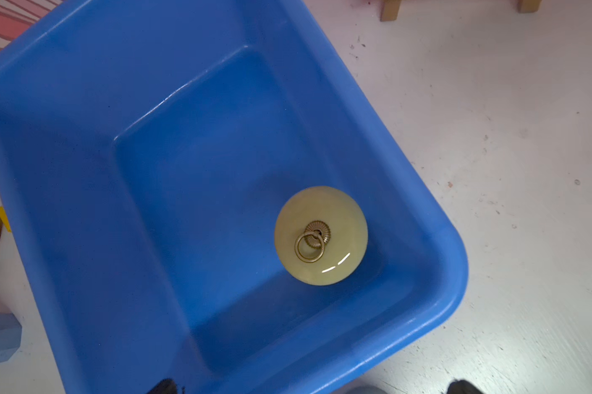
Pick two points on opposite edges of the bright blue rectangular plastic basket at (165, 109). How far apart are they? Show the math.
Physical size ≈ 30.3 cm
Edge pixels: (34, 295), (363, 95)
Size in pixels = √((363 - 34)² + (295 - 95)²) = 385 px
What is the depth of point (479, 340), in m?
0.293
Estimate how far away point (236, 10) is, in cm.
32.2
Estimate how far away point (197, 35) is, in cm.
32.6
